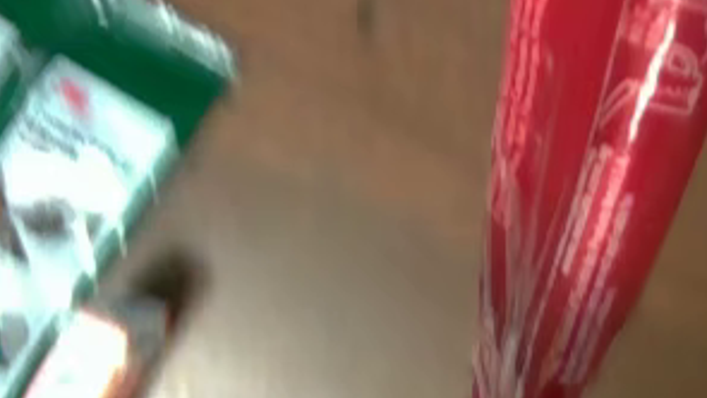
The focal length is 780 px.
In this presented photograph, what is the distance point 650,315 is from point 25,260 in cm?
29.1

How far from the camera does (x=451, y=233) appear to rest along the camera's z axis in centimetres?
37.4

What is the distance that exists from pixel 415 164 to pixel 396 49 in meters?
0.056

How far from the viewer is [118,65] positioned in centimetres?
38.5

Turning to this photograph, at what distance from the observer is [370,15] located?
0.377 metres

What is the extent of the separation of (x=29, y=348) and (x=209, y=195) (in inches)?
4.14

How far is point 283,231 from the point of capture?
15.11 inches

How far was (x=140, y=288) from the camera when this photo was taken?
392 mm

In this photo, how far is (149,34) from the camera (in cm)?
38.7

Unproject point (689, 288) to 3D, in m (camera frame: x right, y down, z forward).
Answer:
(0.164, 0.044, 0.359)

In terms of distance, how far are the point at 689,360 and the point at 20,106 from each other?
1.099ft

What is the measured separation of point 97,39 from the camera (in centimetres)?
38.7

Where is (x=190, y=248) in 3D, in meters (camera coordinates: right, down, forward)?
(-0.074, 0.023, 0.389)

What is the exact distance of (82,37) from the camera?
0.387 metres

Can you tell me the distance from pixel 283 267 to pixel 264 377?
0.054 m

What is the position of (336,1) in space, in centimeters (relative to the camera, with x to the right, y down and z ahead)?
(-0.6, -9.4, 37.8)

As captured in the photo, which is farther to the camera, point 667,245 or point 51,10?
point 51,10

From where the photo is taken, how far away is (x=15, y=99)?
0.384m

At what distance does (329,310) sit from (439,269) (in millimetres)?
56
